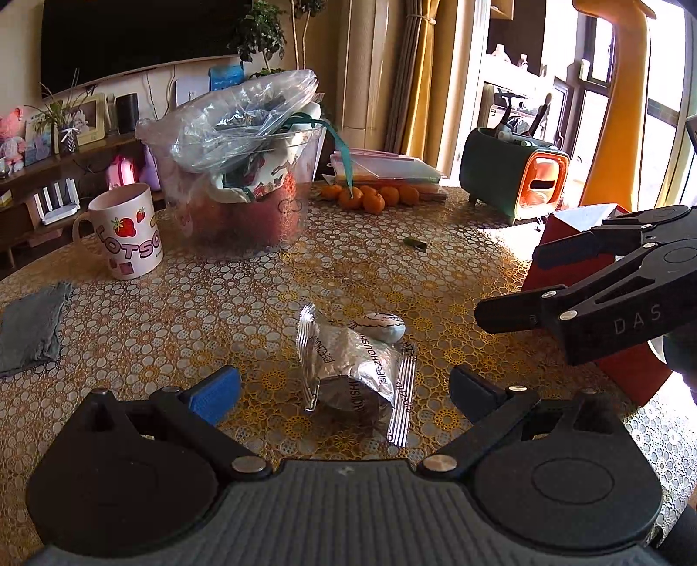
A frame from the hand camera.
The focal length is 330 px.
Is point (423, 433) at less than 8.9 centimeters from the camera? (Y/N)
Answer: N.
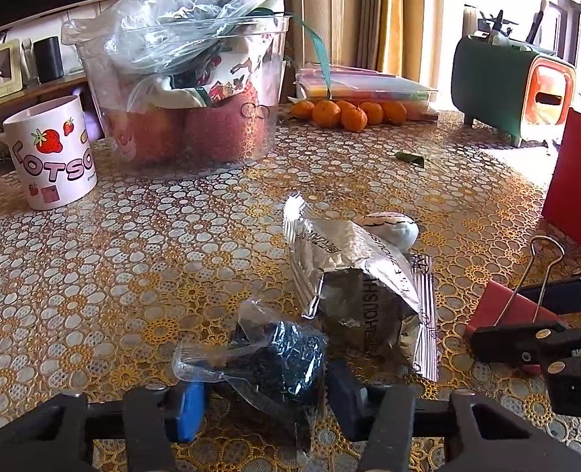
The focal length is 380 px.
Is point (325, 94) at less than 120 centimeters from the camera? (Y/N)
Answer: Y.
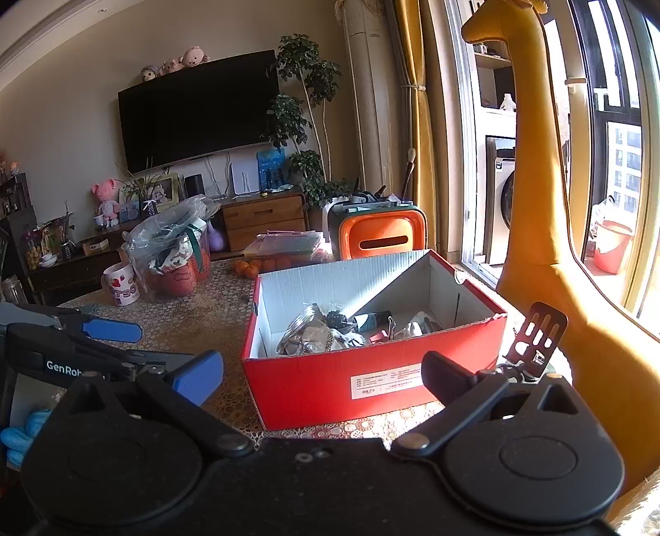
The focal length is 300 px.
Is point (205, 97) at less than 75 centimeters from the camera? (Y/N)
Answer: N.
